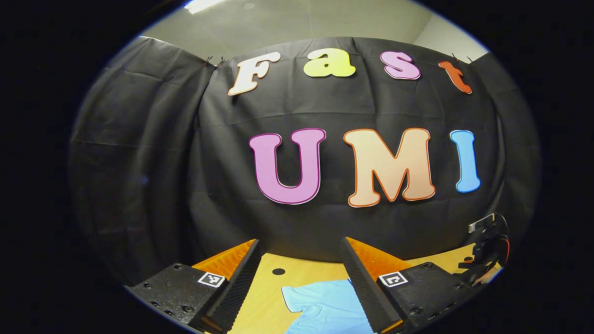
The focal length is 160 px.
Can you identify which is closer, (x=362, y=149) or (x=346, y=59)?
(x=362, y=149)

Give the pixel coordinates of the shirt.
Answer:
(323,309)

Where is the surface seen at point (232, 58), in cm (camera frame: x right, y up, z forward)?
(-45.1, 84.6, 78.6)

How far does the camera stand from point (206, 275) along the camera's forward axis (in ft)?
0.20

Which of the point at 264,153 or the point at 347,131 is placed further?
the point at 264,153

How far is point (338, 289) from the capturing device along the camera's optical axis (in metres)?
0.35

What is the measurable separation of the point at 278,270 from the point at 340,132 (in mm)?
640

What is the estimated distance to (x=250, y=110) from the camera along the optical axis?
637 millimetres

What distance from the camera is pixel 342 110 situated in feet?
1.72

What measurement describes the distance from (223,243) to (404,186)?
2.790 ft

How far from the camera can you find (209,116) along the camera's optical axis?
69.5cm

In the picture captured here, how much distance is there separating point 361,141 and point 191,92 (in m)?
0.94

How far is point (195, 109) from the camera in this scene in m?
0.72

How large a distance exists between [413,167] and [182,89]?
1.18 m

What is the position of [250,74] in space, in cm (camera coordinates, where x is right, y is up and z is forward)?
(-24.8, 55.3, 68.7)

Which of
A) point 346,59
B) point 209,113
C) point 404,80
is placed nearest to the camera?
point 404,80

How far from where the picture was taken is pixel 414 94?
44.0cm

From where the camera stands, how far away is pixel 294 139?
1.757 feet
